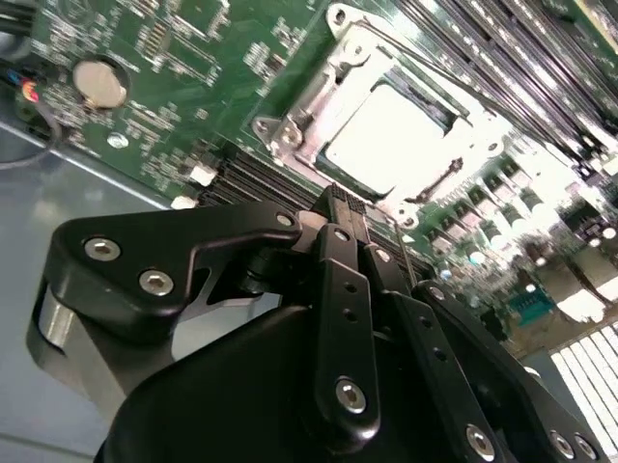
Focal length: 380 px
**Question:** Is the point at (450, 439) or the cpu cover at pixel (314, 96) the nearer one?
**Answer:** The point at (450, 439) is closest.

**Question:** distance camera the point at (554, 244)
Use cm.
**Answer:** About 22.0 cm.

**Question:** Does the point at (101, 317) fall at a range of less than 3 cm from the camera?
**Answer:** no

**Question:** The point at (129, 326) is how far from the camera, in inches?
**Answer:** Depth: 2.8 in.

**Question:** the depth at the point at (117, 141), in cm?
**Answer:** Somewhere near 18.0 cm.

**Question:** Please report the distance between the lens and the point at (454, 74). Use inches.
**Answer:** 6.3 in or so.

